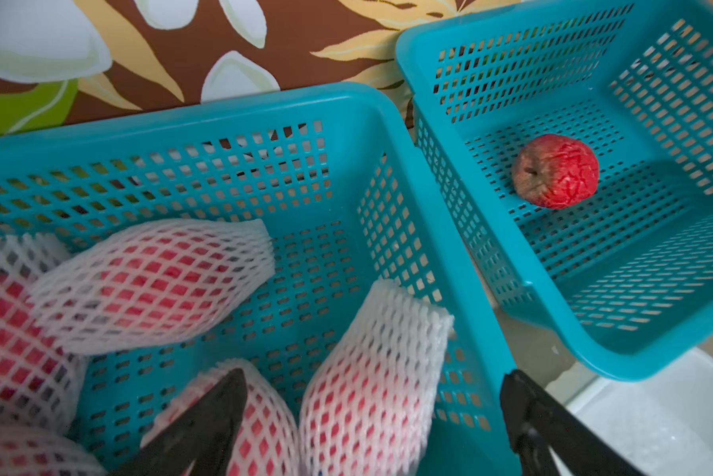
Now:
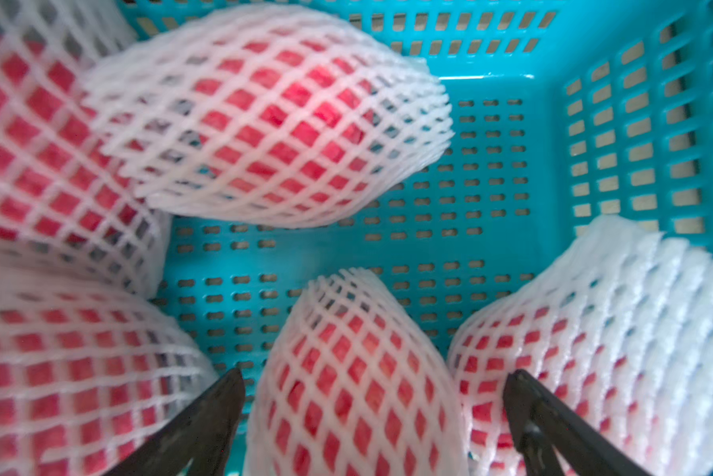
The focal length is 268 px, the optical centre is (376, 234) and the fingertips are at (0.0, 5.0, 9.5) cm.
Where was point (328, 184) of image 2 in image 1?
[180, 308]
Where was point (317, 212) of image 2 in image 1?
[178, 326]
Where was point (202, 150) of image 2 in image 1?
[97, 309]
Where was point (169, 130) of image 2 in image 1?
[77, 303]
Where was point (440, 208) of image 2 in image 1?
[296, 302]
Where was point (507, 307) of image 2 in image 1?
[334, 355]
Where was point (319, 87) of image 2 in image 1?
[166, 260]
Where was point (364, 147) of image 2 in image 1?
[200, 282]
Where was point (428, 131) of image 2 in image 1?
[252, 261]
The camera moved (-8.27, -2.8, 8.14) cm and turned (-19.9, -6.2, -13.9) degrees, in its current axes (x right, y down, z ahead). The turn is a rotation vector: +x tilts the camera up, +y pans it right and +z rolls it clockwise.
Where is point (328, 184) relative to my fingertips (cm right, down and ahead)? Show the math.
Same point in image 1: (180, 308)
Lens distortion: small
Without the rotation = (180, 308) rotated by (19.9, 6.2, 13.9) degrees = (222, 170)
Shift in x = 222 - 328 = -106 px
Pixels from centre = 222 - 376 = -154 px
Depth = (focal length * move right - pixels from centre * move ahead) / shift = (268 * (-8.27) - (-154) * 8.14) / (-106) = (-2216.36 - (-1253.56)) / (-106) = -962.8 / (-106) = 9.1 cm
Right of the camera = (x - centre x) * depth / focal length = (328 - 376) * 9.1 / 268 = -1.6 cm
Down from the camera = (y - centre y) * depth / focal length = (184 - 234) * 9.1 / 268 = -1.7 cm
Offset = (right, down, depth) - fingertips = (-1.6, -1.7, 9.1) - (0.0, 5.0, 9.5) = (-1.6, -6.7, -0.4) cm
If I closed now, would that point be between the fingertips? no
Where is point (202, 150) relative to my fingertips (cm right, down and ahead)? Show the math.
Same point in image 1: (97, 309)
Lens distortion: small
Without the rotation = (97, 309) rotated by (19.9, 6.2, 13.9) degrees = (152, 153)
Shift in x = 152 - 202 = -50 px
Pixels from centre = 152 - 376 = -224 px
Depth = (focal length * move right - pixels from centre * move ahead) / shift = (268 * (-8.27) - (-224) * 8.14) / (-50) = (-2216.36 - (-1823.36)) / (-50) = -393 / (-50) = 7.9 cm
Right of the camera ≈ -5.1 cm
Down from the camera ≈ -2.3 cm
Offset = (right, down, depth) - fingertips = (-5.1, -2.3, 7.9) - (0.0, 5.0, 9.5) = (-5.1, -7.3, -1.6) cm
If I closed now, would that point be between the fingertips? no
